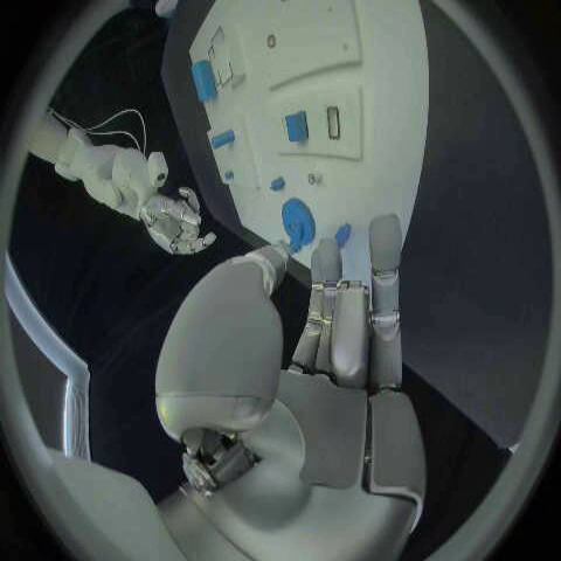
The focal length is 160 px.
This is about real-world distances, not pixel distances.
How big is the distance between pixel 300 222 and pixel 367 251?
9.7cm

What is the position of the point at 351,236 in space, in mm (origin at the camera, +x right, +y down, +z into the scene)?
(83, -44, 183)

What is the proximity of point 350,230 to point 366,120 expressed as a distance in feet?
0.329

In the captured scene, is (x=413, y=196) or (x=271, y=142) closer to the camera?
(x=413, y=196)

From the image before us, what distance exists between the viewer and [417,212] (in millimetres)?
106

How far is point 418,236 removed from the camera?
11.6cm

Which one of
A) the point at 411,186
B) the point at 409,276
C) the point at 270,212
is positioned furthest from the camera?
the point at 270,212

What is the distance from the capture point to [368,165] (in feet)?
0.388

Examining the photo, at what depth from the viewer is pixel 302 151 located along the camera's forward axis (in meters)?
0.156

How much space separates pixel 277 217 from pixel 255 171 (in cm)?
7.8

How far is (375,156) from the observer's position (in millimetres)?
108

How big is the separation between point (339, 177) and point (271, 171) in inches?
4.56

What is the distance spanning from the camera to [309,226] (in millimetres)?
215

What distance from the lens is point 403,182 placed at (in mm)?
103

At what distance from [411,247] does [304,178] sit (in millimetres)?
141

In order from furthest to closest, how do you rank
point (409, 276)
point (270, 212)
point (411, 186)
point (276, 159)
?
point (270, 212) > point (276, 159) > point (409, 276) > point (411, 186)

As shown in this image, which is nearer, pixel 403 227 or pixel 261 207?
pixel 403 227

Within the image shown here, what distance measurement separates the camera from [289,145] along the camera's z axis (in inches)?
6.41

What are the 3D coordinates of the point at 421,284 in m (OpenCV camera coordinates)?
(0.153, 0.003, 0.137)

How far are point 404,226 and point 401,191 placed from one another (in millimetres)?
29

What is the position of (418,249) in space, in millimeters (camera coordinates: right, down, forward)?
(134, -25, 122)

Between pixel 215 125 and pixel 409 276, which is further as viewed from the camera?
pixel 215 125

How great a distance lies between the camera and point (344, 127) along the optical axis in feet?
0.356
